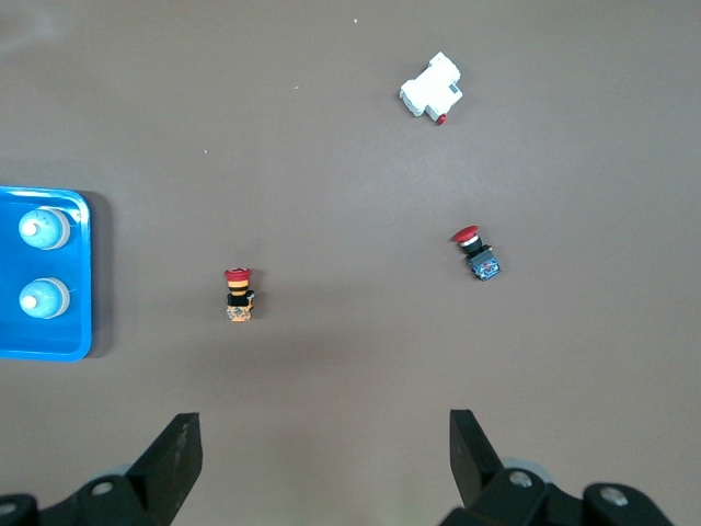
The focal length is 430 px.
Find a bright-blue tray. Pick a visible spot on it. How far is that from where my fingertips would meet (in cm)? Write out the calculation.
Where the fingertips would meet: at (325, 419), depth ≈ 16.4 cm
Bright-blue tray: at (61, 339), depth ≈ 67.6 cm
Forward = object depth − fingertip depth = 67.6 − 16.4 = 51.2 cm
Right of the fingertips ≈ -45.8 cm
Down from the fingertips ≈ 6.0 cm
Straight-line distance = √(forward² + right² + down²) = √(51.2² + (-45.8)² + 6.0²) = 69.0 cm
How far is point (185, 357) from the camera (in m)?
0.678
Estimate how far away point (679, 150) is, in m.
0.621
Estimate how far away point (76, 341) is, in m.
0.673
